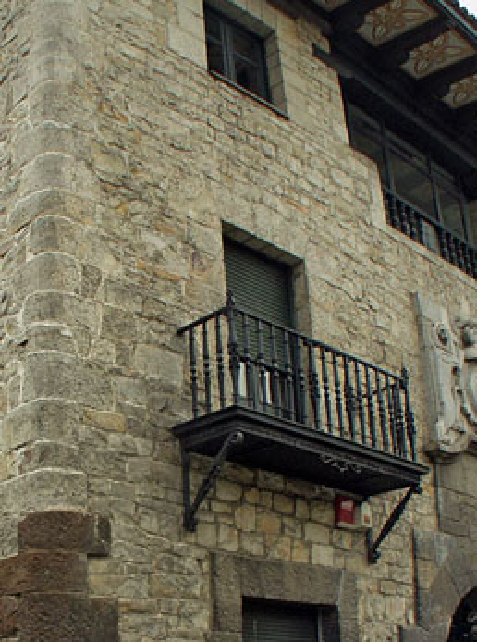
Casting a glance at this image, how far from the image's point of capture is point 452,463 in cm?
987

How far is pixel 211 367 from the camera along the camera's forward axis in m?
7.36

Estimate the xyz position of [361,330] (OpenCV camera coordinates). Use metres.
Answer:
(1.18, 0.10, 9.32)

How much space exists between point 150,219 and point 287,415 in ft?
6.35

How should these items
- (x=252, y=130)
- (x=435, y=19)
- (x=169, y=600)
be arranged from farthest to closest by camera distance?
(x=435, y=19) → (x=252, y=130) → (x=169, y=600)

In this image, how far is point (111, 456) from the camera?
21.1 ft

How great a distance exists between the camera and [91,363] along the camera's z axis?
21.4 feet

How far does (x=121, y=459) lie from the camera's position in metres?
6.46

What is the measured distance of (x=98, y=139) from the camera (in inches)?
287

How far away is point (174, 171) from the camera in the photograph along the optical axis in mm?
7809

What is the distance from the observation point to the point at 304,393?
7906 mm

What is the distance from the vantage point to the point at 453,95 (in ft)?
38.8

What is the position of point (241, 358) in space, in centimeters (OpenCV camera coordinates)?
(2, 28, 705)

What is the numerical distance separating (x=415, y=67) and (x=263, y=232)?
12.8ft

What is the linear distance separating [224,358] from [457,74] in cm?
557

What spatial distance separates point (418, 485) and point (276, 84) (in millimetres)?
4104

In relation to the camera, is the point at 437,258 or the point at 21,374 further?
the point at 437,258

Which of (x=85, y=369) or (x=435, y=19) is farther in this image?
(x=435, y=19)

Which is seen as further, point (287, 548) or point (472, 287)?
point (472, 287)

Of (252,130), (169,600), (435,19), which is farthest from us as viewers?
(435,19)

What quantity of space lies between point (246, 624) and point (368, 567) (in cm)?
158

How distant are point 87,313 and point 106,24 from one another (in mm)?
2531

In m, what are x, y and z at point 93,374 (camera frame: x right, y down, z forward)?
(-1.00, 0.37, 6.52)
